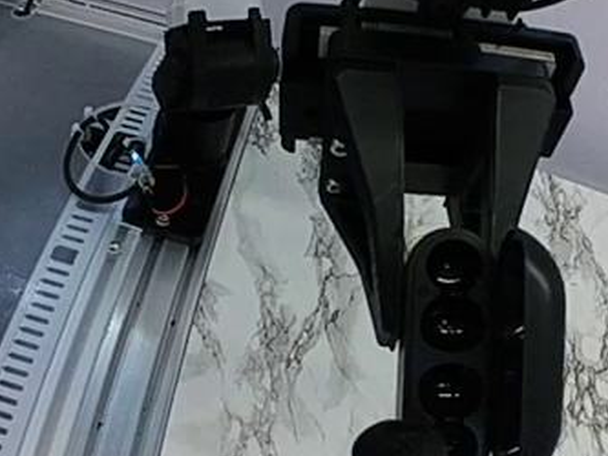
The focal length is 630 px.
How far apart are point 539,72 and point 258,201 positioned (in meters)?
0.39

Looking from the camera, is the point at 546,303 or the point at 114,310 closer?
the point at 546,303

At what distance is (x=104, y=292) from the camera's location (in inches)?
17.81

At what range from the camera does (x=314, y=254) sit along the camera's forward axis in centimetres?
53.1

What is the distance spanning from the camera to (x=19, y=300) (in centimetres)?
42.9

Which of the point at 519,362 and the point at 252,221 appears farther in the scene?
the point at 252,221

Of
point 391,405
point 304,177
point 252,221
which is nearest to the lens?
point 391,405

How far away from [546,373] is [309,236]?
410 mm

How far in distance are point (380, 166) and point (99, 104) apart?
18.70 inches

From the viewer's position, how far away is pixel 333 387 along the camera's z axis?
45.2 cm

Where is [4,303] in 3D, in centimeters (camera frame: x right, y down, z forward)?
(-21.9, 5.5, 42.3)

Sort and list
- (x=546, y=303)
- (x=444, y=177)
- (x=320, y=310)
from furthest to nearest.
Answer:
1. (x=320, y=310)
2. (x=444, y=177)
3. (x=546, y=303)

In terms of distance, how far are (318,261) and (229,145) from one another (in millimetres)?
145

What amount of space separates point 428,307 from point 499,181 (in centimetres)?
4.4

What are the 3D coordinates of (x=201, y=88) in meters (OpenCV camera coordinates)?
(-0.075, -0.100, 0.443)

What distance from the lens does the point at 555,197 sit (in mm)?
680

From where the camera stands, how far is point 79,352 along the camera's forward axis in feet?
1.36

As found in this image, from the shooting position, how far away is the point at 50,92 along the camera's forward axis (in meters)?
0.57

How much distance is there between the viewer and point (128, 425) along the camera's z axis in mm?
392

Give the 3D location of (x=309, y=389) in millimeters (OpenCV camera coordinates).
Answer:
(3, 116, 446)

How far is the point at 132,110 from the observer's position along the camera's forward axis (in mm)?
591

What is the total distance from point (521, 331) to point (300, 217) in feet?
1.37
